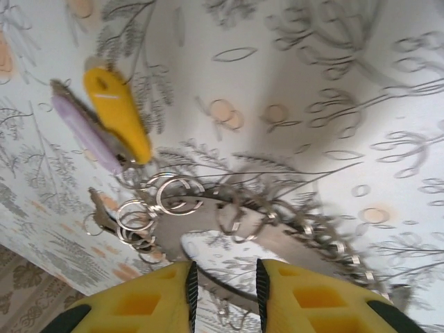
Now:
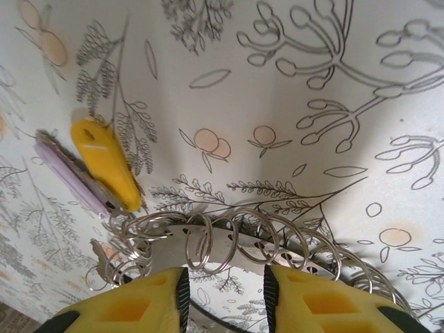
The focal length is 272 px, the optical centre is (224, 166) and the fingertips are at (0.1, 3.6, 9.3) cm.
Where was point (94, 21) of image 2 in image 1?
out of view
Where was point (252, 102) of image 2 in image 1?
[271, 82]
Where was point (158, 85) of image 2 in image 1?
[182, 53]
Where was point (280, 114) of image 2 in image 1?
[294, 96]
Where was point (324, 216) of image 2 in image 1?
[316, 191]
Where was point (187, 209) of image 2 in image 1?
[191, 170]
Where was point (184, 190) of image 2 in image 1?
[190, 153]
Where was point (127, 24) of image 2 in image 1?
out of view
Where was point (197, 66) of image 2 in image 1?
[224, 41]
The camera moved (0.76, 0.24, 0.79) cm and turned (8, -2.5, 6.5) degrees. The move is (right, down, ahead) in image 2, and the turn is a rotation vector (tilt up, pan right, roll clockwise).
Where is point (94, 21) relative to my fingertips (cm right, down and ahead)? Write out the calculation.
Same point in image 1: out of view, so can't triangulate
Estimated depth ≈ 7.7 cm
Right of the camera = (x - centre x) × depth / focal length = (94 - 224) × 7.7 / 272 = -3.7 cm
Down from the camera = (y - centre y) × depth / focal length = (21 - 166) × 7.7 / 272 = -4.1 cm
From the fingertips = (right, down, depth) - fingertips = (-3.7, -4.1, 7.7) - (0.1, 3.6, 9.3) = (-3.8, -7.7, -1.6) cm
If I closed now, would that point be between the fingertips? no
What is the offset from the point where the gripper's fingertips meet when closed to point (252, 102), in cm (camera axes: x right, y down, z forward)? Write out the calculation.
Same point in image 1: (271, 82)
Lens distortion: small
Without the rotation = (271, 82) rotated by (-8, 2.5, -6.5) degrees = (274, 116)
Shift in x = 274 - 252 = 22 px
Pixels from centre = 274 - 224 = 50 px
Depth = (focal length × move right - pixels from centre × move ahead) / shift = (272 × 0.76 - 50 × 0.79) / 22 = (206.72 - 39.5) / 22 = 167.22 / 22 = 7.6 cm
Right of the camera = (x - centre x) × depth / focal length = (252 - 224) × 7.6 / 272 = 0.8 cm
Down from the camera = (y - centre y) × depth / focal length = (102 - 166) × 7.6 / 272 = -1.8 cm
From the fingertips = (right, down, depth) - fingertips = (0.8, -1.8, 7.6) - (0.1, 3.6, 9.3) = (0.7, -5.4, -1.7) cm
If I closed now, would that point be between the fingertips? no
